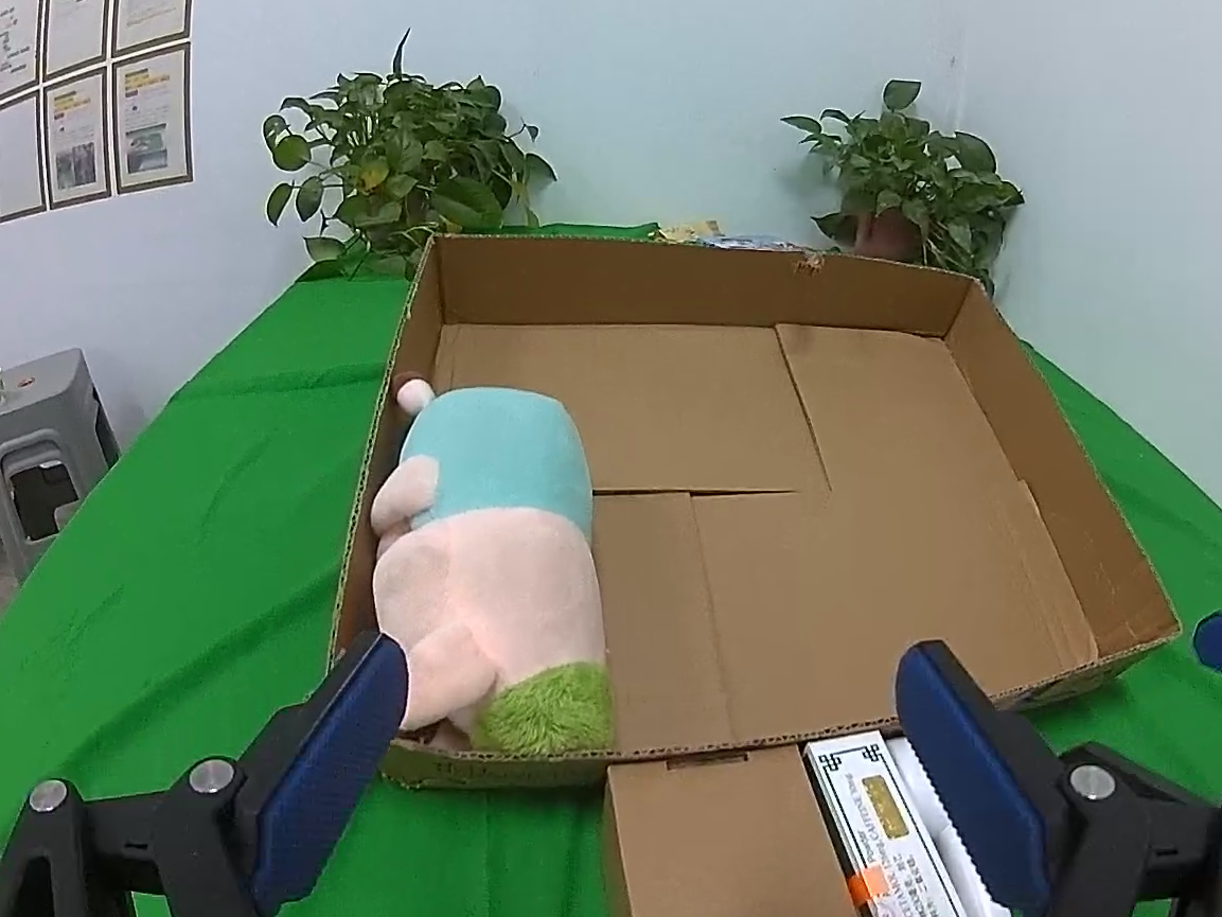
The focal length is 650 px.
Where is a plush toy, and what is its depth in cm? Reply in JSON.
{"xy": [482, 514], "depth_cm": 26.8}
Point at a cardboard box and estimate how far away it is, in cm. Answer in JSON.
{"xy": [835, 465], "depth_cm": 43.1}
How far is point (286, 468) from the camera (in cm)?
47.3
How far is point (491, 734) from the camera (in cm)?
22.1
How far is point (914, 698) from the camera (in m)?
0.10
